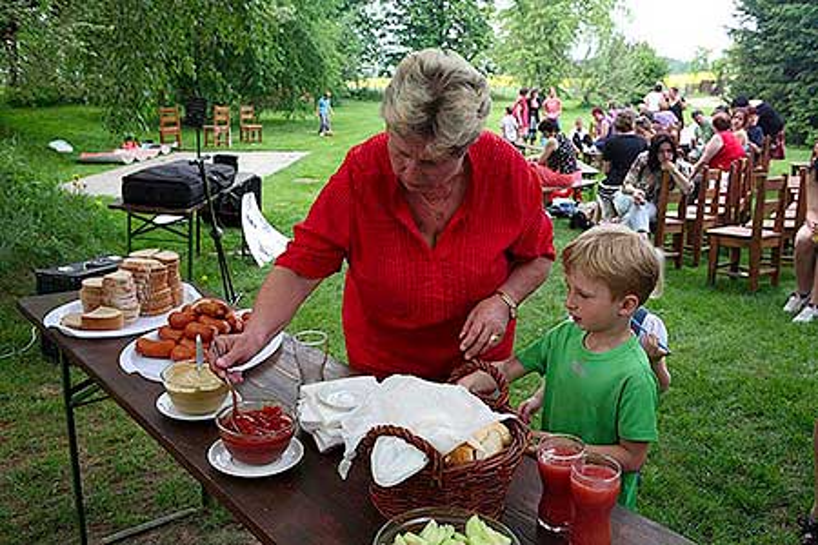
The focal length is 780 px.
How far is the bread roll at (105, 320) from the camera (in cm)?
234.4
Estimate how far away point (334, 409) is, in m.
1.688
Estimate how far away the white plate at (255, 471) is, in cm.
160.0
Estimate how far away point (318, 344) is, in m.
1.913
